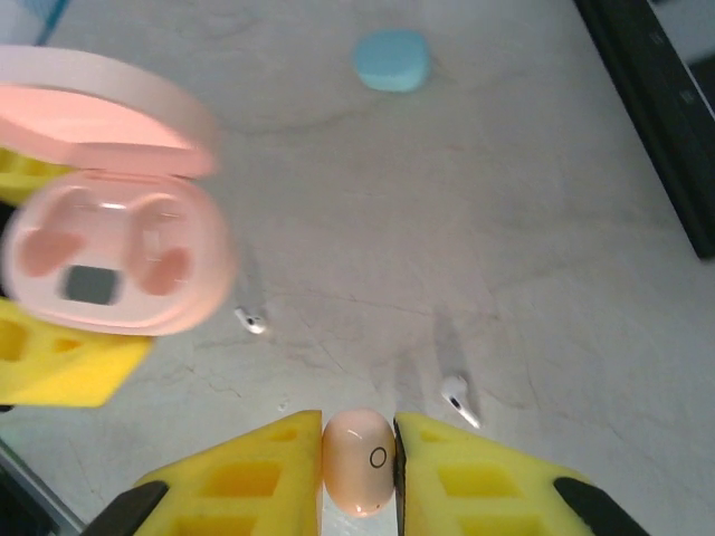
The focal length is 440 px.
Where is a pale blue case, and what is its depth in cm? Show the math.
Location: (392, 59)
Edge pixels: (353, 60), (429, 60)
Apparent span = 429 - 353 = 76 px
True span ≈ 5.8 cm
Distance = focal length · true span / apparent span = 440 · 5.8 / 76 = 33.6 cm
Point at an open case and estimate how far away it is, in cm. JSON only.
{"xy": [112, 262], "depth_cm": 10.3}
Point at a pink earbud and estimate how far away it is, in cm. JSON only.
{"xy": [360, 459], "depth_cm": 8.8}
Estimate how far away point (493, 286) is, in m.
0.28
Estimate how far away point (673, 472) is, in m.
0.23
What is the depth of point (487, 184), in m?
0.30
